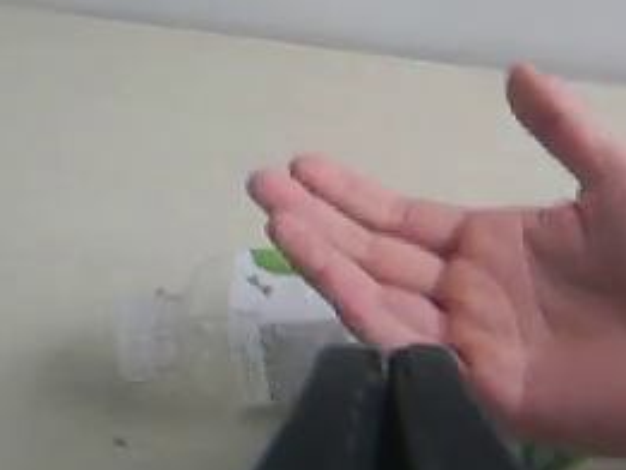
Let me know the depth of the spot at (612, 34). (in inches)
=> 31 inches
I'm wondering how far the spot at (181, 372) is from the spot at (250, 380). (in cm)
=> 4 centimeters
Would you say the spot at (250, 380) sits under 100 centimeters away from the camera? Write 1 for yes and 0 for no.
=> 1
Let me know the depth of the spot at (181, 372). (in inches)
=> 23 inches
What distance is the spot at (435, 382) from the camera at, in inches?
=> 4 inches
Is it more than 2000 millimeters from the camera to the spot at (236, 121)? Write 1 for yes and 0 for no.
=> 0
